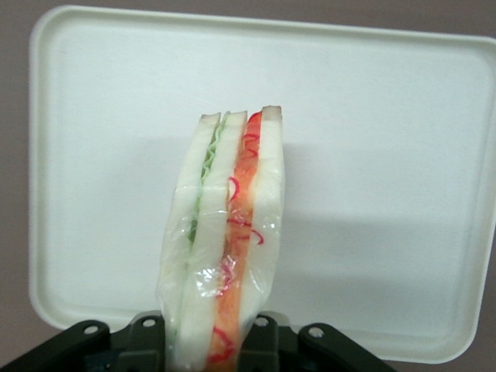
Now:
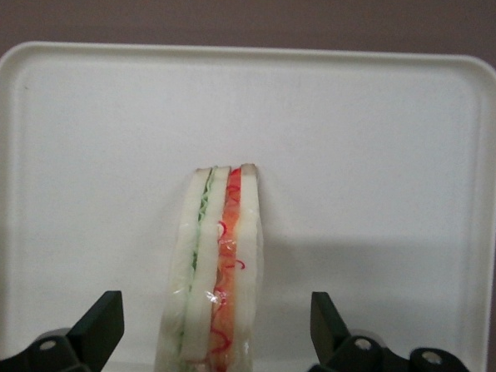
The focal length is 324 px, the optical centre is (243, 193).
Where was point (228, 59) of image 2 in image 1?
[261, 31]
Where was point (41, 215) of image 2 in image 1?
[78, 174]
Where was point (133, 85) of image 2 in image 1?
[168, 53]
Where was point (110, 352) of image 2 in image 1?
on the gripper
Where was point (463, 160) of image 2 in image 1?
[475, 137]
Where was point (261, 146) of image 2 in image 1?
[289, 116]
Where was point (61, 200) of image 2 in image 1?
[97, 161]
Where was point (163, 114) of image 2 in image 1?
[197, 82]
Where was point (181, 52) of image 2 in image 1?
[216, 23]
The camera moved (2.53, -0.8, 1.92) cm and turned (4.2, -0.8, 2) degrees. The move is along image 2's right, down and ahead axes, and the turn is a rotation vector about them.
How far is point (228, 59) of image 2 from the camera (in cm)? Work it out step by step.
Match in image 1: (261, 31)
Lens distortion: small
With the camera's turn undone = (261, 31) rotated by (-4.2, 0.8, -2) degrees = (260, 59)
Parallax in x = 260 - 228 = 32 px
Pixels from centre = 260 - 243 = 17 px
Depth = (focal length · move right - pixels from centre · move ahead) / parallax = (324 · 2.53 - 17 · 1.92) / 32 = (819.72 - 32.64) / 32 = 787.08 / 32 = 24.6 cm
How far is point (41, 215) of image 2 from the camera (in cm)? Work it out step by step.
Match in image 1: (78, 174)
Lens distortion: small
With the camera's turn undone = (78, 174) rotated by (-4.2, 0.8, -2) degrees = (84, 203)
Parallax in x = 84 - 41 = 43 px
Pixels from centre = 84 - 243 = -159 px
Depth = (focal length · move right - pixels from centre · move ahead) / parallax = (324 · 2.53 - (-159) · 1.92) / 43 = (819.72 - (-305.28)) / 43 = 1125 / 43 = 26.2 cm
